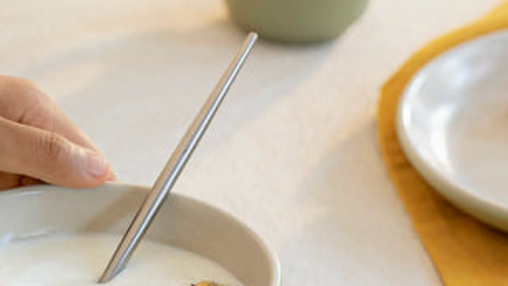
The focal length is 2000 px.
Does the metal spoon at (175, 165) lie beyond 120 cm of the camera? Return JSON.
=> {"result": false}
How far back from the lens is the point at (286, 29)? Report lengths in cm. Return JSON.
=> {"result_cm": 106.3}
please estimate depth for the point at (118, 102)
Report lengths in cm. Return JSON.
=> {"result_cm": 101.2}
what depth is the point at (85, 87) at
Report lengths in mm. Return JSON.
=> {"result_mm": 1030}
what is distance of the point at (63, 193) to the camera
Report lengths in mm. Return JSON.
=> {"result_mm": 813}
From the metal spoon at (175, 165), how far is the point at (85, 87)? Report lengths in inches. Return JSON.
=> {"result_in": 9.6}
